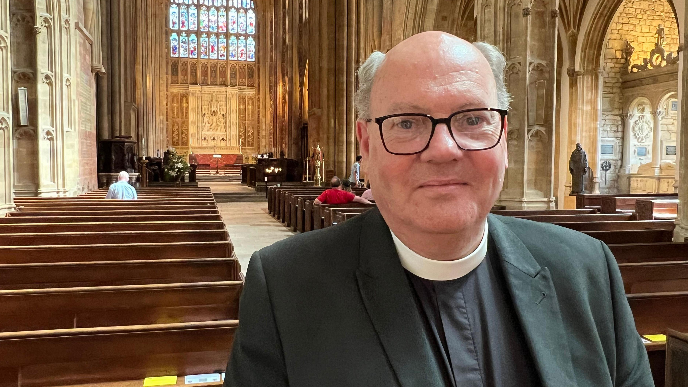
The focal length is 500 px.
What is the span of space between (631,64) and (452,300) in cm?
1937

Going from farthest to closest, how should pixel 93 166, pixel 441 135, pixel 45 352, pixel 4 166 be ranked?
pixel 93 166
pixel 4 166
pixel 45 352
pixel 441 135

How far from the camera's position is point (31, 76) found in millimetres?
8073

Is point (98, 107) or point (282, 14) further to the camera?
point (282, 14)

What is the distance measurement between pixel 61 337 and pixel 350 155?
14.9m

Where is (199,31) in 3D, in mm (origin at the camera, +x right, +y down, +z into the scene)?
(-9324, -10443, 32255)

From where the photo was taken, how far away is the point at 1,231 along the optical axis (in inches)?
180

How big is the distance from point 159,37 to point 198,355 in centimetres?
3138

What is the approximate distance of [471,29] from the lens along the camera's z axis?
16855 mm

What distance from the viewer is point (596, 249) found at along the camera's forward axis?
1.07 m

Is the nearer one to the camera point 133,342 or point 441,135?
point 441,135

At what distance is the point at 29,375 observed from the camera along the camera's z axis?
6.91ft

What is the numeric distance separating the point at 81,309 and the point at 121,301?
187 millimetres

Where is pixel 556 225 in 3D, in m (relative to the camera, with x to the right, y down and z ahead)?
(0.48, 0.07, 1.13)

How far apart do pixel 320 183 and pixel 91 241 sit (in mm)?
12390

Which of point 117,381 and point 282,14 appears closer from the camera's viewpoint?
point 117,381

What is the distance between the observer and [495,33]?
8.02 m

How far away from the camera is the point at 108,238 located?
4.36 metres

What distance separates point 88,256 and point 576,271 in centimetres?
363

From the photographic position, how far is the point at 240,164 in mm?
30253

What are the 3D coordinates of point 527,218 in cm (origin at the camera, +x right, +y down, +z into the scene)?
(207, 28, 562)

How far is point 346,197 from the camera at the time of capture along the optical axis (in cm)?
811

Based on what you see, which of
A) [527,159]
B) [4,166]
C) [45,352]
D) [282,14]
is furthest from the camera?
[282,14]
